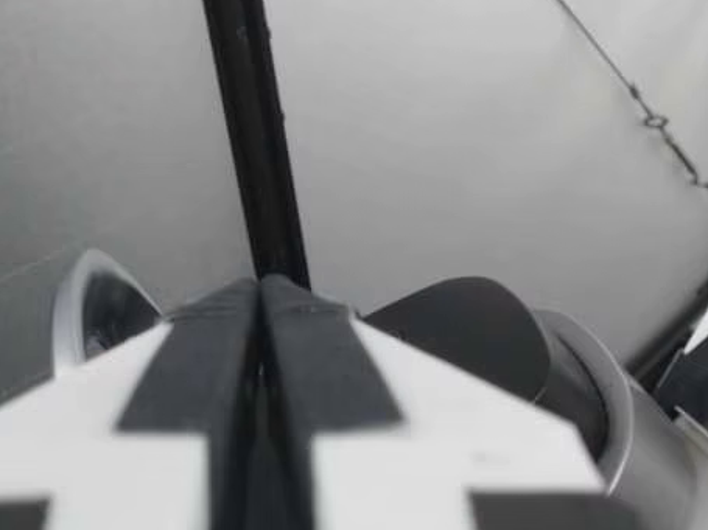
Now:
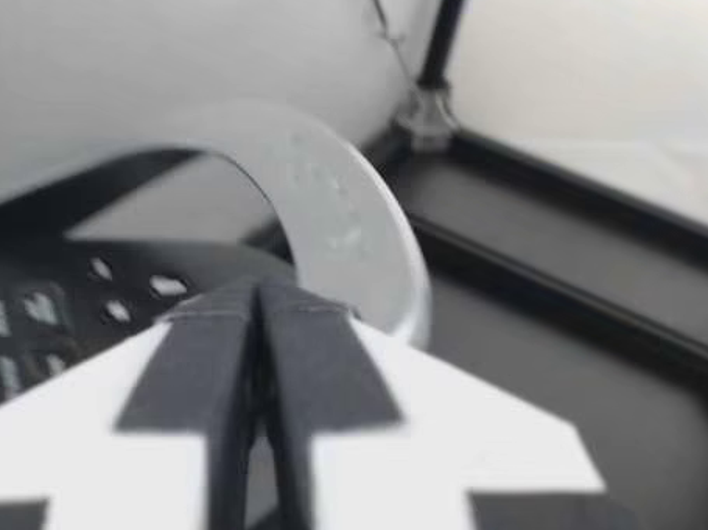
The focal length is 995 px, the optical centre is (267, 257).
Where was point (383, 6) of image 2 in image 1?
[687, 156]
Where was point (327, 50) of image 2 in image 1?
[637, 206]
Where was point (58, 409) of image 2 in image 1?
on the gripper
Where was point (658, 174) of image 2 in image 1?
out of view
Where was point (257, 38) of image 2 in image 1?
[565, 209]
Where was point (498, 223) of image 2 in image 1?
out of view
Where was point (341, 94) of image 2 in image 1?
[660, 243]
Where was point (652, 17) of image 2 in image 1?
out of view
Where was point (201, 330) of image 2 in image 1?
on the gripper
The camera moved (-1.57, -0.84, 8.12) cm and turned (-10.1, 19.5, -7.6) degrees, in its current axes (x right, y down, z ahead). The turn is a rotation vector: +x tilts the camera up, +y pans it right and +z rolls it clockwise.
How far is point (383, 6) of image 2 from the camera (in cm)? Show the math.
Match in image 1: (687, 156)
Lens distortion: small
Corrected for the turn = (687, 156) rotated by (10.1, -19.5, 7.6) degrees = (353, 21)
Disparity in x = 353 - 383 = -30 px
Pixels from centre = 353 - 267 = 86 px
Depth = (focal length * move right - pixels from centre * move ahead) / disparity = (995 * (-1.57) - 86 * 8.12) / (-30) = (-1562.15 - 698.32) / (-30) = -2260.47 / (-30) = 75.3 cm
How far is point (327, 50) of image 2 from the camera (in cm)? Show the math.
Match in image 1: (637, 206)
Lens distortion: small
Corrected for the turn = (637, 206) rotated by (10.1, -19.5, 7.6) degrees = (301, 61)
Disparity in x = 301 - 327 = -26 px
Pixels from centre = 301 - 267 = 34 px
Depth = (focal length * move right - pixels from centre * move ahead) / disparity = (995 * (-1.57) - 34 * 8.12) / (-26) = (-1562.15 - 276.08) / (-26) = -1838.23 / (-26) = 70.7 cm
